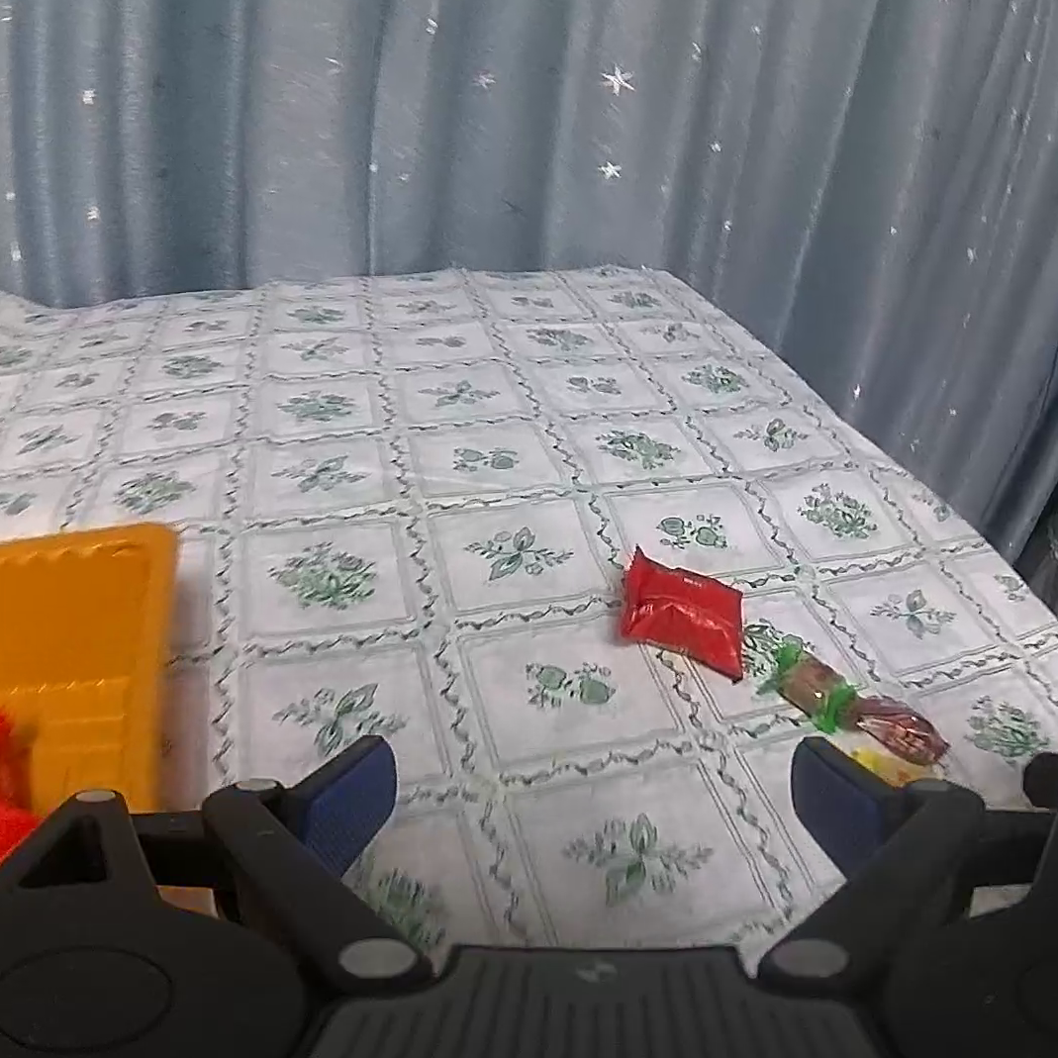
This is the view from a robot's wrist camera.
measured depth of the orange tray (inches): 10
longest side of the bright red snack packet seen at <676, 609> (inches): 2
